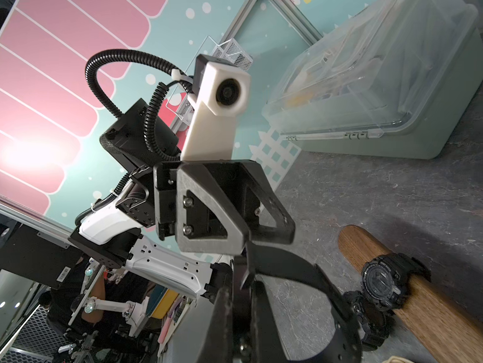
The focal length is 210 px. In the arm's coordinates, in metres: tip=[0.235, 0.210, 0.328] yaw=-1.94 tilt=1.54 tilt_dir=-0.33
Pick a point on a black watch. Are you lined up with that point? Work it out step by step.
Black watch: pixel (385, 273)
Going straight down, the gripper lands at: (330, 353)
Gap right in the picture ≈ 0.016 m
Gap up in the picture ≈ 0.118 m
Picture right, in the arm's axes = (cos(yaw), sin(yaw)) = (cos(-1.94), sin(-1.94)) = (-0.361, -0.933)
Picture up, in the arm's axes = (-sin(yaw), cos(yaw)) = (0.933, -0.361)
Move = gap right * picture right + gap up * picture up = 0.016 * (-0.361, -0.933) + 0.118 * (0.933, -0.361) = (0.104, -0.058) m
Goal = tip + move = (0.235, 0.210) + (0.104, -0.058) = (0.339, 0.152) m
Distance to move = sqrt(0.104^2 + (-0.058)^2) = 0.119 m
Lined up (within 0.02 m)? 0.119 >= 0.02, so no
